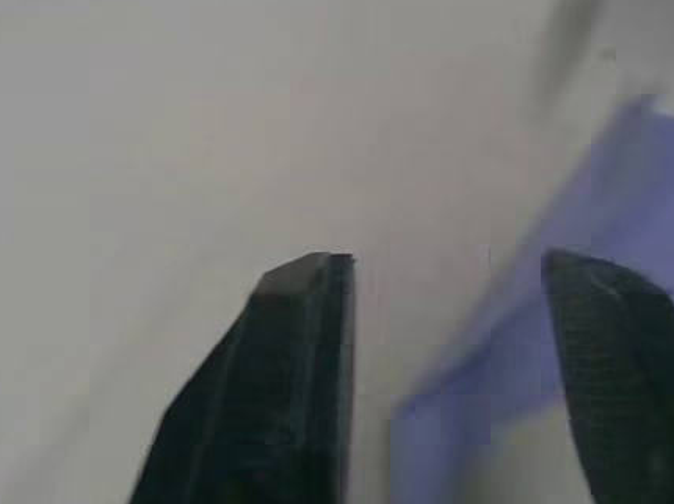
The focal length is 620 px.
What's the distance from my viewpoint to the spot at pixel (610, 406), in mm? 71 mm or so.
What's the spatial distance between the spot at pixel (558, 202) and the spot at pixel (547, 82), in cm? Roughly 5.7 cm.
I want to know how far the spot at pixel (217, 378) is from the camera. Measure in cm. I'd estimate 6.7 cm.
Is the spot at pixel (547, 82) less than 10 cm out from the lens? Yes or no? no
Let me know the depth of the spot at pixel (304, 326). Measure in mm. Depth: 70 mm.
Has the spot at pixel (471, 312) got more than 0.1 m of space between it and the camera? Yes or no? yes
